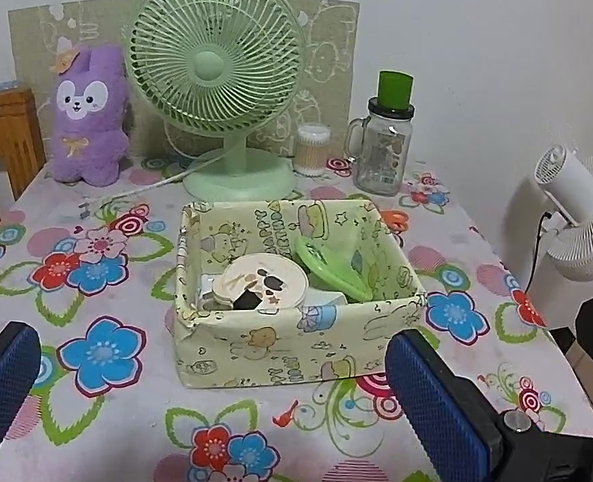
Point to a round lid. (264, 282)
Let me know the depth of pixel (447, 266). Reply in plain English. Close to 52.0 cm.
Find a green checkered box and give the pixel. I can't see the green checkered box here.
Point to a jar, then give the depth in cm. (386, 154), 61.5 cm
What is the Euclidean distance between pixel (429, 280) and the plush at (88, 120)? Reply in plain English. Estimated: 52.9 cm.
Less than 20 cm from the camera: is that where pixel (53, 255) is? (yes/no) No.
